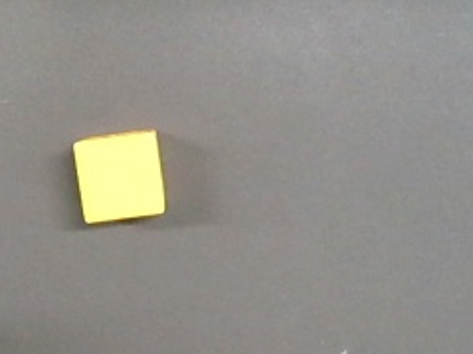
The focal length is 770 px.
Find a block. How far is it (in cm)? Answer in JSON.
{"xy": [117, 167], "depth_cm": 46.3}
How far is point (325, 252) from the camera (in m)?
0.51
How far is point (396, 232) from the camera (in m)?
0.51
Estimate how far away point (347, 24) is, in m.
0.49
